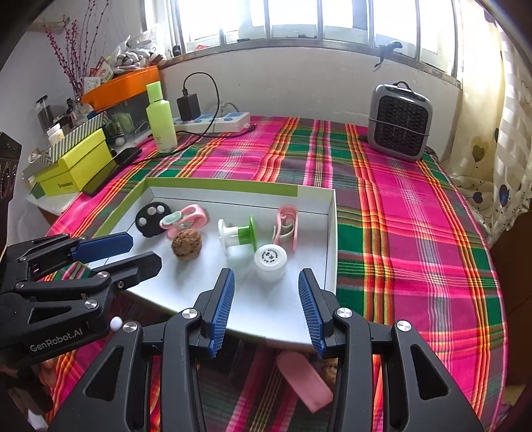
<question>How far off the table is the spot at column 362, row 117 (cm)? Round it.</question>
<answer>0 cm.</answer>
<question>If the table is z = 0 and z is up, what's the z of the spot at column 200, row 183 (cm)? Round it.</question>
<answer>3 cm.</answer>
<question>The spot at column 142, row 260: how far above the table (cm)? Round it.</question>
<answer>6 cm.</answer>
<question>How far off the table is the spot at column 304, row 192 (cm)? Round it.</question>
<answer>3 cm.</answer>
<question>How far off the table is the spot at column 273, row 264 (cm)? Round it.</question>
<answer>2 cm.</answer>
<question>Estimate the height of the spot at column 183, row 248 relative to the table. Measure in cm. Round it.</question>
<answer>2 cm.</answer>
